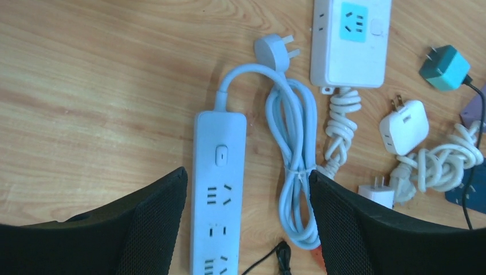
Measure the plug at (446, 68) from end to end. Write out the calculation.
Real span ≈ 5.5 cm
Opposite edges: (428, 54), (462, 82)
Apparent span = √((462 - 428)² + (82 - 54)²) = 44 px
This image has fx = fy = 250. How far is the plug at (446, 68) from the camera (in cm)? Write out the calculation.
Depth = focal length · real span / apparent span = 250 · 5.5 / 44 = 31.2 cm
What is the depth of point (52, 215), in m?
0.200
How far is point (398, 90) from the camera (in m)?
0.318
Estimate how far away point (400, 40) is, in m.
0.306
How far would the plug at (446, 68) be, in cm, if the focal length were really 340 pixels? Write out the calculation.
Depth = focal length · real span / apparent span = 340 · 5.5 / 44 = 42.5 cm
